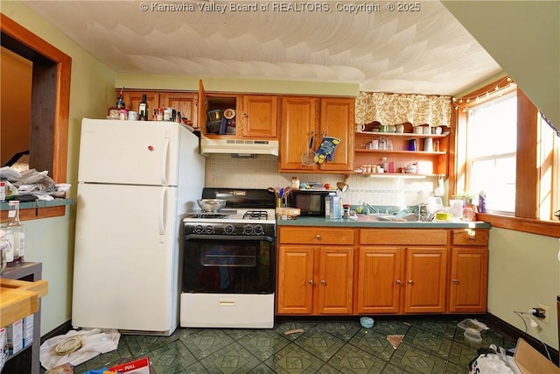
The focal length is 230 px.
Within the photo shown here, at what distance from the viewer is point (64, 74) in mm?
1796

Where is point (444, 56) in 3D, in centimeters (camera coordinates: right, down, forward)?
(141, -111, 192)

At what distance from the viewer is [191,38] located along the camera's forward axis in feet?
5.90

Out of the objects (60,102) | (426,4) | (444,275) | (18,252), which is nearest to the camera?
(18,252)

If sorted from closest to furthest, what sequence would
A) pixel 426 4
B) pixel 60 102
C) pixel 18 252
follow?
pixel 18 252
pixel 426 4
pixel 60 102

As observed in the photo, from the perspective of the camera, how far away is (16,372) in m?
1.03

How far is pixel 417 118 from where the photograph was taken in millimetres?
2627

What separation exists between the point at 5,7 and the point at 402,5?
2511 millimetres

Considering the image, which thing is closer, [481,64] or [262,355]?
[262,355]

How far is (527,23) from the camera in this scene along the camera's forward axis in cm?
80

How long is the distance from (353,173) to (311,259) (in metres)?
1.11

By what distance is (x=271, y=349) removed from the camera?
172 cm

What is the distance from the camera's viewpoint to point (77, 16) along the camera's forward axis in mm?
1597

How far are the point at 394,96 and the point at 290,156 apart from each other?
1423 mm

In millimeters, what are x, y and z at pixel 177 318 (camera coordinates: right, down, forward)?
(-872, 1113, 1912)

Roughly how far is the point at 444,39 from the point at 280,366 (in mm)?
2667

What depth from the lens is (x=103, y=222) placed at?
178 centimetres

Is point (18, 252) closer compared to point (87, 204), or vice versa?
point (18, 252)

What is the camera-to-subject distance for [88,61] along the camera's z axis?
205cm

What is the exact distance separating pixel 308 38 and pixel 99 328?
112 inches

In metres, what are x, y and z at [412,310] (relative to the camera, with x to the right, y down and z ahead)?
(1.23, 1.14, 2.09)

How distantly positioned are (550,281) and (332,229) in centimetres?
163
